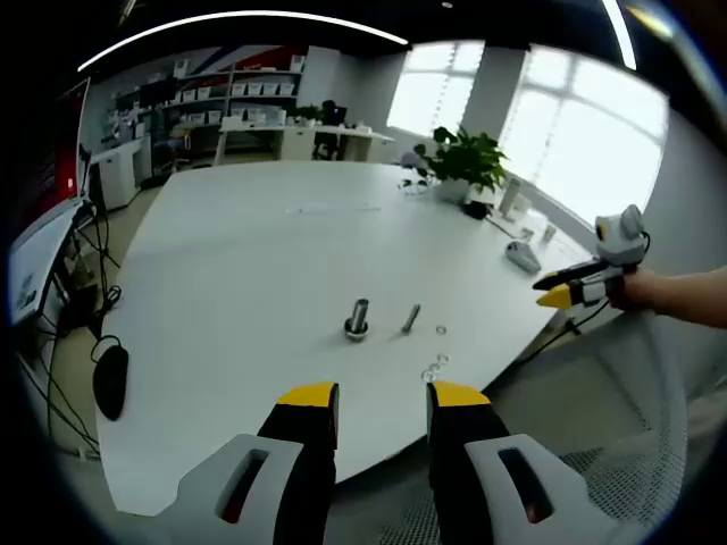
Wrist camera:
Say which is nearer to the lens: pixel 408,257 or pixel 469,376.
Looking at pixel 408,257 and pixel 469,376, the camera sits closer to pixel 469,376.

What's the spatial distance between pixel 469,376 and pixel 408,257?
A straight line from pixel 469,376 to pixel 408,257 would be 0.313 meters long.

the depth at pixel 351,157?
Measured from the camera, pixel 351,157 is 3.470 meters away.

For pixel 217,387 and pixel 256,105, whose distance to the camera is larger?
Comparing pixel 256,105 and pixel 217,387, the more distant object is pixel 256,105.

